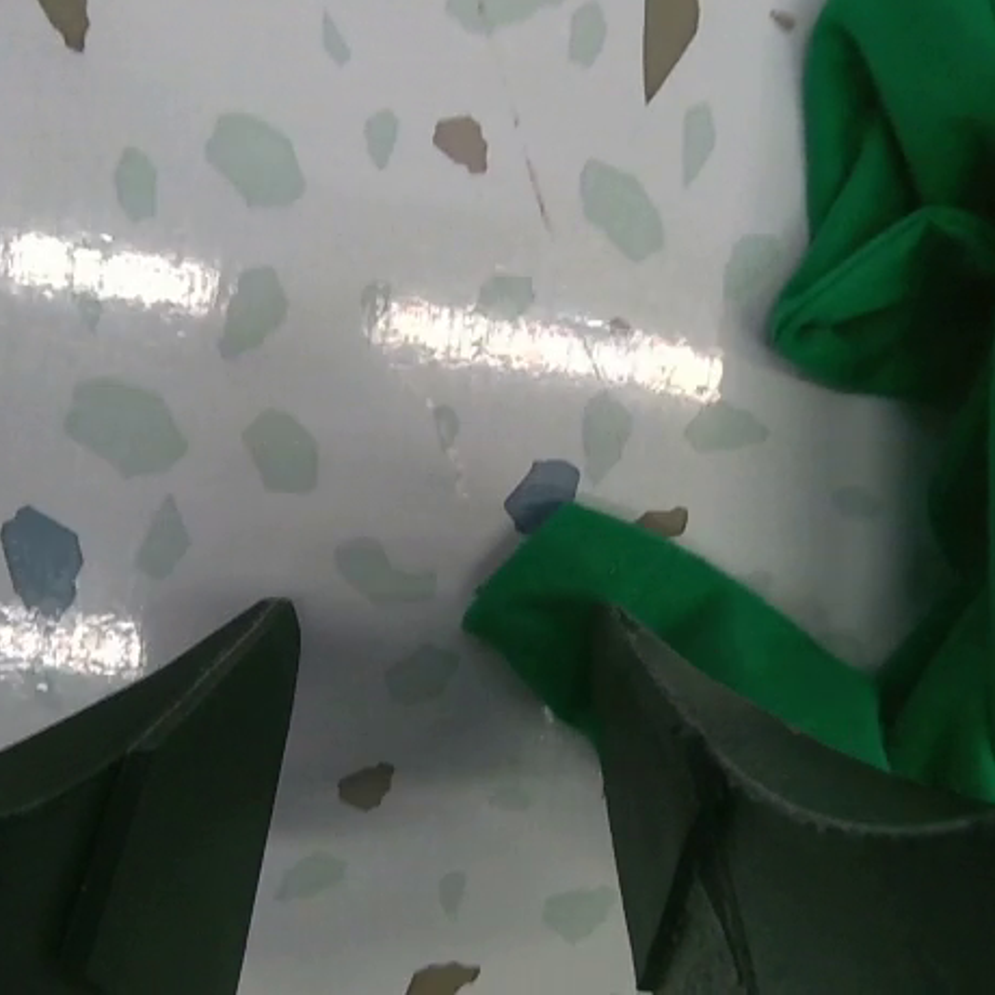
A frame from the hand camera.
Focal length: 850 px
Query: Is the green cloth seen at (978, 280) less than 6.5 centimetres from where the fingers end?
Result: No
